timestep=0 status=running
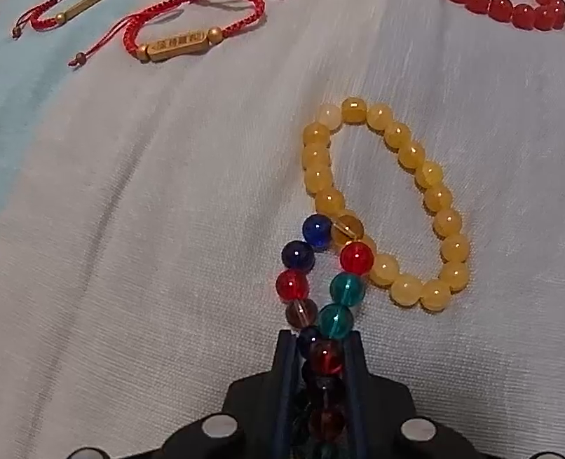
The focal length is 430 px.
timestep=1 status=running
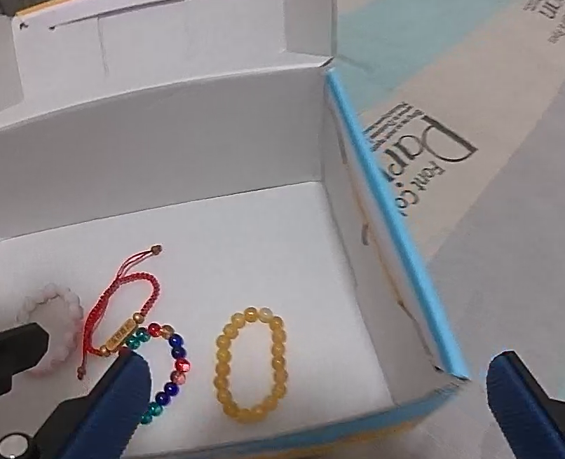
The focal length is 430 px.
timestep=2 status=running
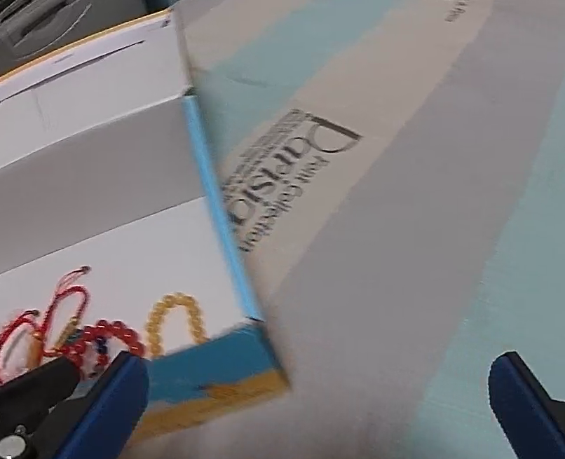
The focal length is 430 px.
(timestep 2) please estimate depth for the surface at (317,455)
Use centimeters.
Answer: 27.0
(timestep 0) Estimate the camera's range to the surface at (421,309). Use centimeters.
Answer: 13.1
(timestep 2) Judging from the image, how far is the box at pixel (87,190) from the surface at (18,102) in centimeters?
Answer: 26.7
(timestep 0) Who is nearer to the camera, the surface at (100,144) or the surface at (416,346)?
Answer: surface at (416,346)
